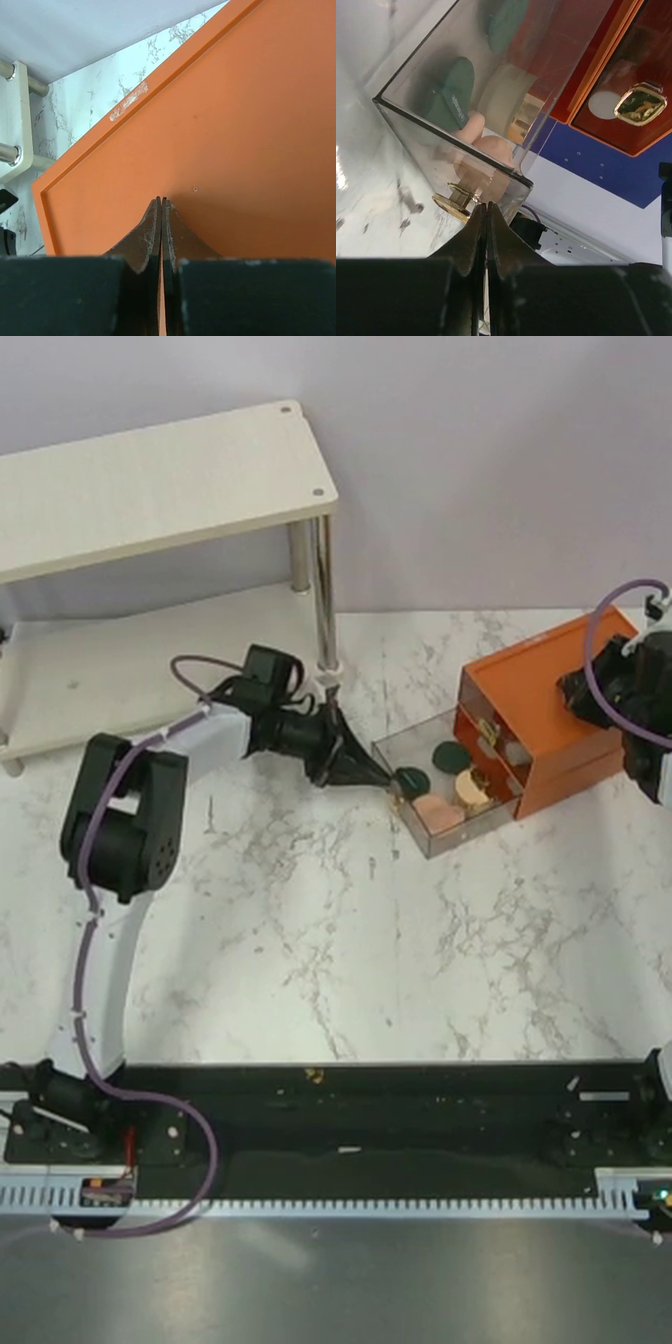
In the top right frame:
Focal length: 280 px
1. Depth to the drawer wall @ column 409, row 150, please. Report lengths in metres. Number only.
0.14
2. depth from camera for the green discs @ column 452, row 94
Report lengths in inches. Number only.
6
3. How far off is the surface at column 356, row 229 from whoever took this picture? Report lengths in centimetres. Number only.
14
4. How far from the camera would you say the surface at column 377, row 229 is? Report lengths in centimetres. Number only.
17
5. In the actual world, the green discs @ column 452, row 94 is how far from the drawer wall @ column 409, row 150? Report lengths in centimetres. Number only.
4
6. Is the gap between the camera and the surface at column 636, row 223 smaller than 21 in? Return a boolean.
false
